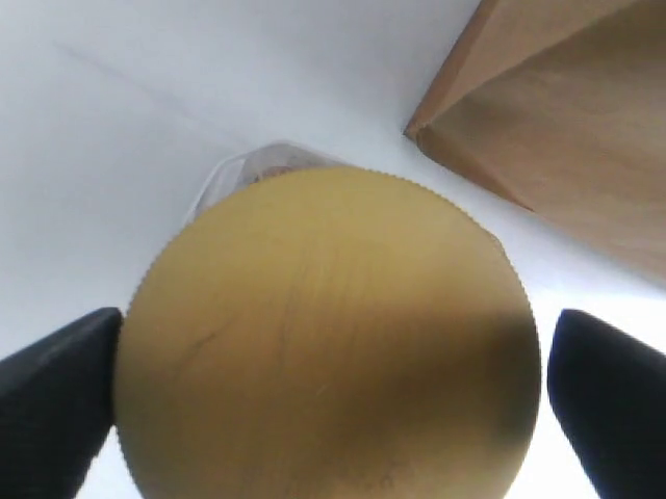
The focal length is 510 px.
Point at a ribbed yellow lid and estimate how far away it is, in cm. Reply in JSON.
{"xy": [328, 344], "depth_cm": 11.2}
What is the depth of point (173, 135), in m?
0.265
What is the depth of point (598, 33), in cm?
10.5
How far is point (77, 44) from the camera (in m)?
0.259
